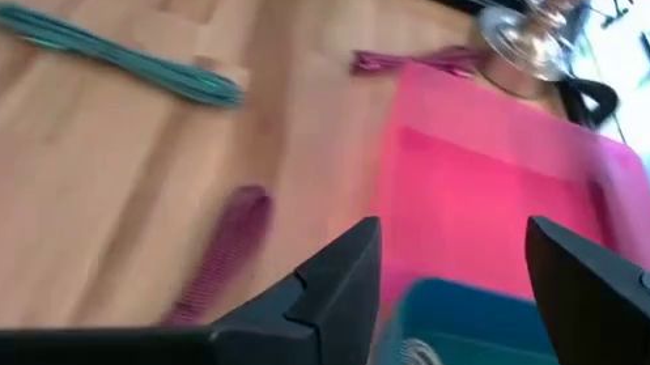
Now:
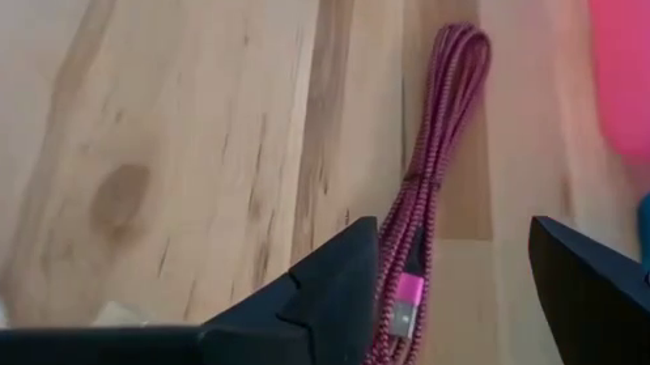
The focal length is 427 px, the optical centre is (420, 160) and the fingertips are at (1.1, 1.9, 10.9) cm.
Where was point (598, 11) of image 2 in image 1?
[375, 181]
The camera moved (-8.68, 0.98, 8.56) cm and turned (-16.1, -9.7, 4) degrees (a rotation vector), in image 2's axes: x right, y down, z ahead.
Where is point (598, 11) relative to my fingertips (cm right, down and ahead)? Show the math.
Match in image 1: (375, 181)
Lens distortion: small
With the camera's turn undone = (375, 181) rotated by (16.1, 9.7, -4) degrees = (445, 60)
Disparity in x = 445 - 598 = -153 px
Pixels from centre = 445 - 420 = 25 px
Depth = (focal length · move right - pixels from centre · move ahead) / disparity = (427 · (-8.68) - 25 · 8.56) / (-153) = (-3706.36 - 214) / (-153) = -3920.36 / (-153) = 25.6 cm
Right of the camera = (x - centre x) · depth / focal length = (598 - 420) · 25.6 / 427 = 10.7 cm
Down from the camera = (y - centre y) · depth / focal length = (11 - 160) · 25.6 / 427 = -8.9 cm
From the fingertips = (right, down, depth) - fingertips = (10.7, -8.9, 25.6) - (1.1, 1.9, 10.9) = (9.6, -10.8, 14.7) cm
Would closing now pinch that exact spot? no
